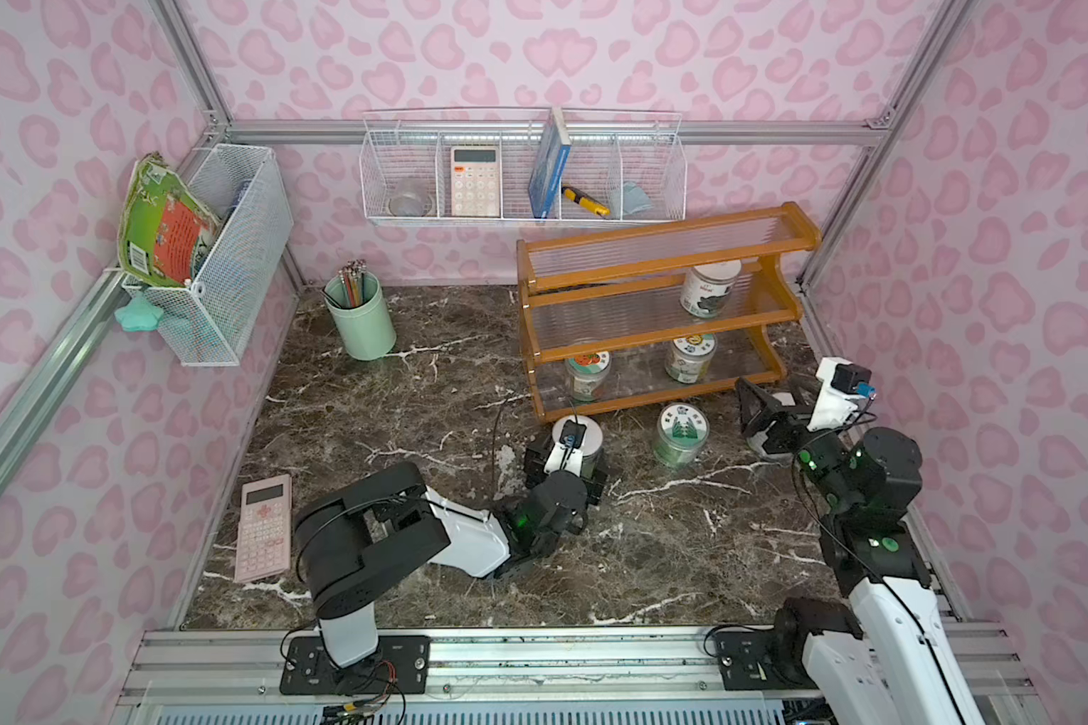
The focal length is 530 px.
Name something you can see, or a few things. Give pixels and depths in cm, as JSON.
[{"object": "orange wooden three-tier shelf", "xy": [656, 311], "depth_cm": 112.4}, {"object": "mint green pencil cup", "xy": [366, 331], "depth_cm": 103.5}, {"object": "white orange calculator", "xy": [475, 168], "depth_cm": 95.3}, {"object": "coloured pencils in cup", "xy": [352, 275], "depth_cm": 100.2}, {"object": "green red snack packet", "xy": [164, 230], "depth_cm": 74.8}, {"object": "white mesh side basket", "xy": [208, 320], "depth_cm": 74.2}]
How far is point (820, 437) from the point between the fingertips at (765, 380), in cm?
11.9
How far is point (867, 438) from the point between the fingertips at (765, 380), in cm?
19.0
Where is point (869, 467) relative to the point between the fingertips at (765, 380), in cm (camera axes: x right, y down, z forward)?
2.2, 7.2, -19.4
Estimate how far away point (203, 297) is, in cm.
71.0
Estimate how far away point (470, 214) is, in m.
0.968
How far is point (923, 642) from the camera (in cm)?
48.6
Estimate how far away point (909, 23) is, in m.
0.852
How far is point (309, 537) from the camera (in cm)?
48.2
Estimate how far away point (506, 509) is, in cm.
72.3
